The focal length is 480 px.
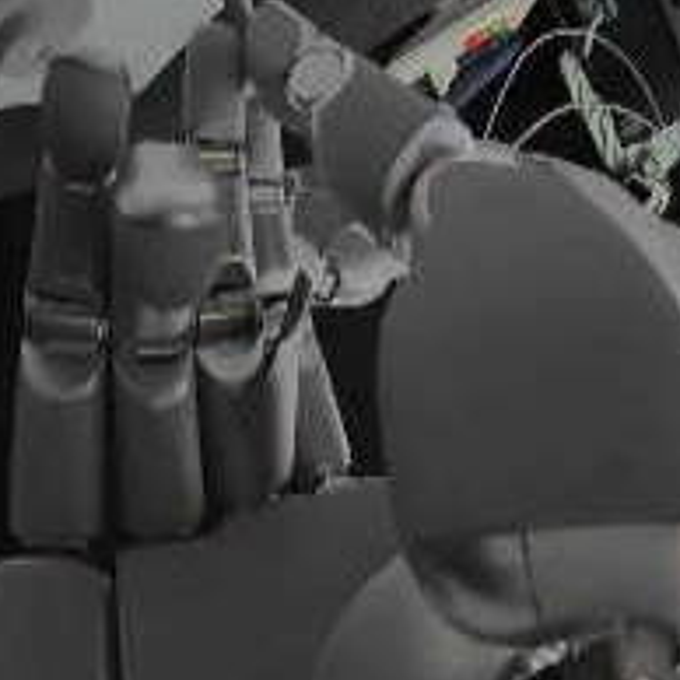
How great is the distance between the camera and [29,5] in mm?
148

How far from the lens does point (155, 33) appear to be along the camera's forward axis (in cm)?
26.2

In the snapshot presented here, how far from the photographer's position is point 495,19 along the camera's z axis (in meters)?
1.261

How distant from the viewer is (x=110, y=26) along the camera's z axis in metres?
0.221

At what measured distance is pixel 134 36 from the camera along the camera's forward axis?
24.8cm

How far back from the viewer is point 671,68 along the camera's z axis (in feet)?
2.928
